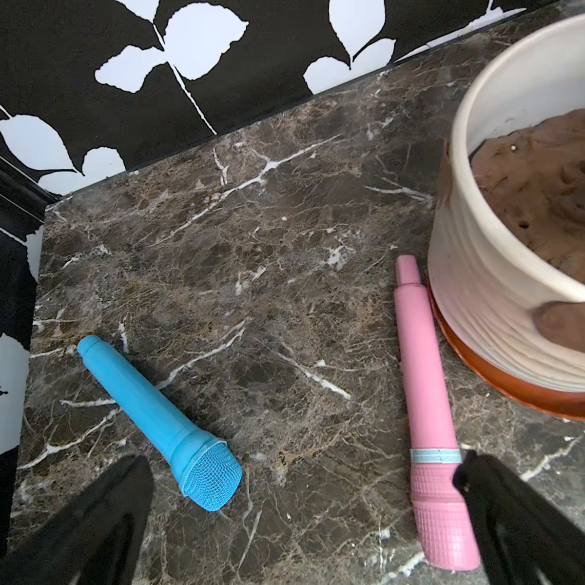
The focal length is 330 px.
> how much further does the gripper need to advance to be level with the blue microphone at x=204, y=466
Roughly 0.118 metres ahead of the tips.
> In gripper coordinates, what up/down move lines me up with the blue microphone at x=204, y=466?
It's 0.163 metres down in the gripper's frame.
